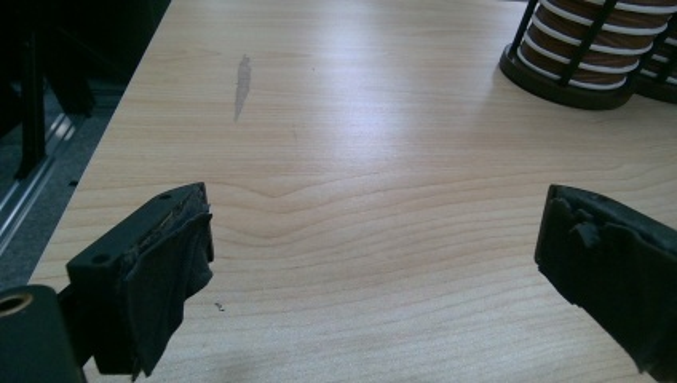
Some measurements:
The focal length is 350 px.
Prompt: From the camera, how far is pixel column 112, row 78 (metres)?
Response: Close to 1.260 meters.

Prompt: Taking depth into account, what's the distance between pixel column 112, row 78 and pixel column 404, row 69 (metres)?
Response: Roughly 1.348 meters.

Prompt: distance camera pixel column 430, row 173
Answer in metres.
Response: It's roughly 0.198 meters from the lens.

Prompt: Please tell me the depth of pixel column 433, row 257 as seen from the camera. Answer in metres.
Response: Approximately 0.156 meters.

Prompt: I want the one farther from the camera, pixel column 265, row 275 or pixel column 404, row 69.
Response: It's pixel column 404, row 69.

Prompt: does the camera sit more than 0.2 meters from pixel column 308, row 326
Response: Nope

